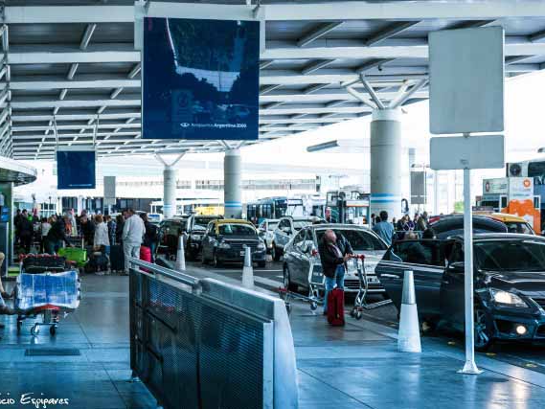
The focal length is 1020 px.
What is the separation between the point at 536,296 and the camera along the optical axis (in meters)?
12.9

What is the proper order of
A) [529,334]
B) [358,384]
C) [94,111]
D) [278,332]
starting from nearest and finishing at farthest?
[278,332] < [358,384] < [529,334] < [94,111]

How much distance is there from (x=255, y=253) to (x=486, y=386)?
82.5 ft

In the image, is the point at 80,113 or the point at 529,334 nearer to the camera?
the point at 529,334

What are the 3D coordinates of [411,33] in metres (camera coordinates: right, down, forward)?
(4.26, -5.26, 31.21)

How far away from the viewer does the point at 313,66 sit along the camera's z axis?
36596 mm

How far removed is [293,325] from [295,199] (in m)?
45.8

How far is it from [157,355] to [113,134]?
2270 inches

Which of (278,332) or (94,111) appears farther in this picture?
(94,111)

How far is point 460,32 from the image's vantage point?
11144 mm

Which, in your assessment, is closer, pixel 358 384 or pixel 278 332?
pixel 278 332

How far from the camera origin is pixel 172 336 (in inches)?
305

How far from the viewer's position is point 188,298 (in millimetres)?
7097

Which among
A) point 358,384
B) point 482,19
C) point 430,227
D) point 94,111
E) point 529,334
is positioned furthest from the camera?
point 94,111

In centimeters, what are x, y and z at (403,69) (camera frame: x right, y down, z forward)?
(497, -511, 3848)

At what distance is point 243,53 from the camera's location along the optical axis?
52.2 ft

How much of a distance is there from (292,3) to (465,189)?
15.2m

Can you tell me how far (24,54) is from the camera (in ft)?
101

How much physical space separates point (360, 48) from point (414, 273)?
1735 centimetres

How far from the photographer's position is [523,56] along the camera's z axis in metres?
35.2

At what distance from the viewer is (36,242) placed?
52.5 metres

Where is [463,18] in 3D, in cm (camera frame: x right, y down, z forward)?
(509, -496, 2716)

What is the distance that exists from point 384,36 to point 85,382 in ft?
72.0
